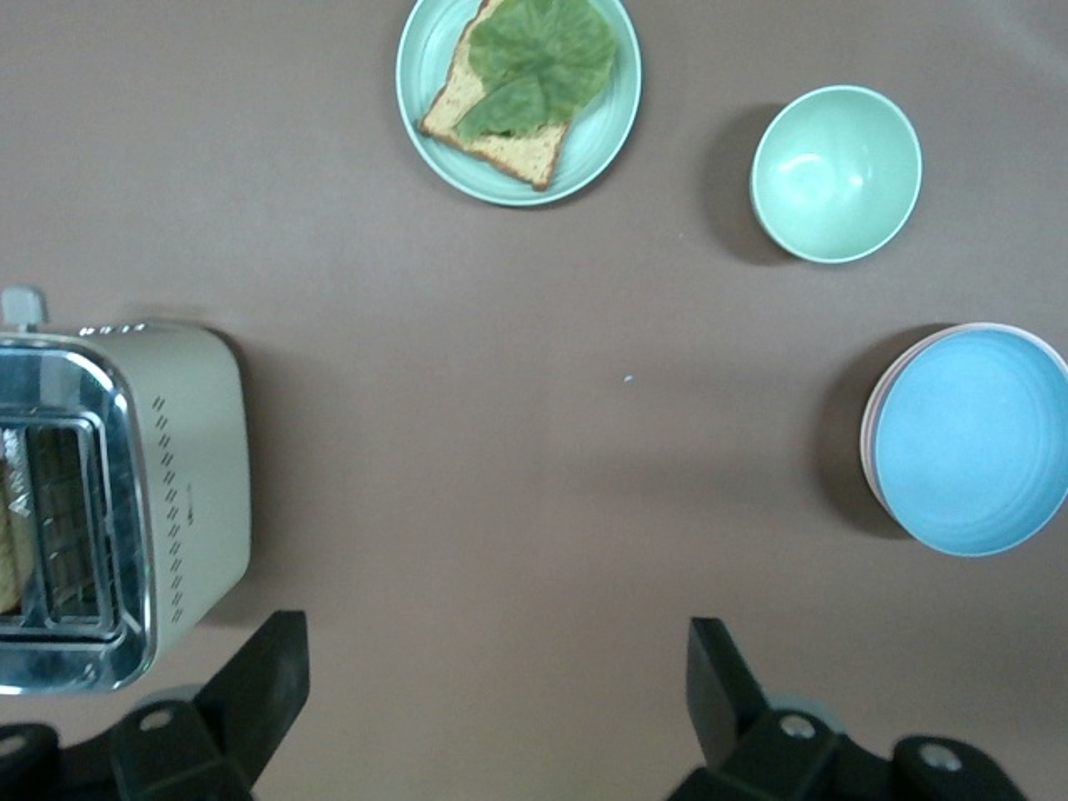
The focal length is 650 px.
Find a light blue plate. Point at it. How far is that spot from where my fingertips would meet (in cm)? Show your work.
Where the fingertips would meet: pixel (498, 652), depth ≈ 16.4 cm
Light blue plate: pixel (970, 443), depth ≈ 59.0 cm
Ahead = object depth - fingertip depth = 59.0 - 16.4 = 42.6 cm
Right of the fingertips ≈ 40.7 cm
Down from the fingertips ≈ -3.0 cm
Straight-line distance = √(ahead² + right² + down²) = √(42.6² + 40.7² + (-3.0)²) = 59.0 cm
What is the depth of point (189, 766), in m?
0.089
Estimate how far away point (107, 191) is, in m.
0.558
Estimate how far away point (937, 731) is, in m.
0.651
